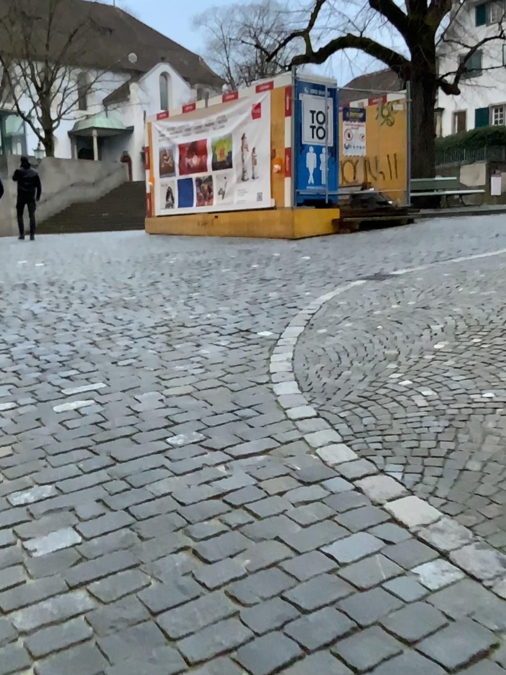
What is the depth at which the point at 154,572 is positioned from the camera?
240 centimetres

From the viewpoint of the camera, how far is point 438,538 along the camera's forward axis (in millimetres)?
2604

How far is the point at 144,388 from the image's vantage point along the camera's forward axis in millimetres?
4345

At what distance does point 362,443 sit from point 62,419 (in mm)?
1565

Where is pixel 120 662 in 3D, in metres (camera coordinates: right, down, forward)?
(-0.35, 0.86, 1.96)

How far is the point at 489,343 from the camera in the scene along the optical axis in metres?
4.76

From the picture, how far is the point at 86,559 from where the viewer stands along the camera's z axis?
97.6 inches

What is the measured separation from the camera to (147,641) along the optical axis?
205cm

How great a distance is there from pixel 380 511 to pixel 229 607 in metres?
0.83

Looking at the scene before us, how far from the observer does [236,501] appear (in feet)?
9.56

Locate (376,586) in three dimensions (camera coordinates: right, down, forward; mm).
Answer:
(388, 782, 2340)

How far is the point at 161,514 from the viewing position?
2.80 metres

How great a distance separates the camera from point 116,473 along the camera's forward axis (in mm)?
3157

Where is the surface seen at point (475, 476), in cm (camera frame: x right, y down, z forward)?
(90, 56, 300)
